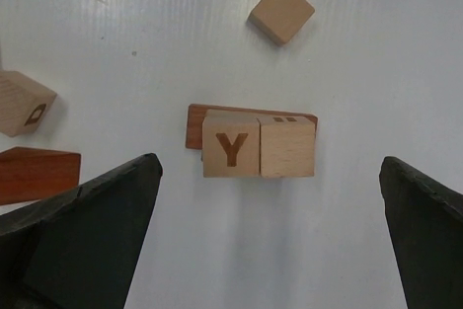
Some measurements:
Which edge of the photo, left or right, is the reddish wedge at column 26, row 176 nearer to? left
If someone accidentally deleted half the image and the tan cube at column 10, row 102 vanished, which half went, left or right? left
